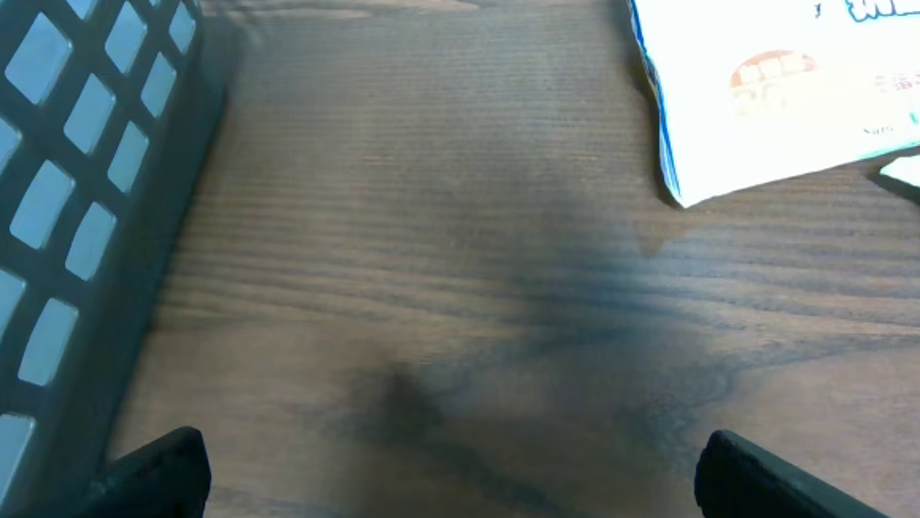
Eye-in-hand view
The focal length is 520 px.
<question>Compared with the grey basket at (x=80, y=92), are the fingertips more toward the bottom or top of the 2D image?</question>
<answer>bottom</answer>
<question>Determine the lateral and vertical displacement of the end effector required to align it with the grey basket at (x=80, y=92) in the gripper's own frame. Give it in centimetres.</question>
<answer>left: 11.6, up: 5.3</answer>
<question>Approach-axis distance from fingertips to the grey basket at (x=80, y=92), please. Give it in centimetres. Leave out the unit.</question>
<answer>9.9</answer>
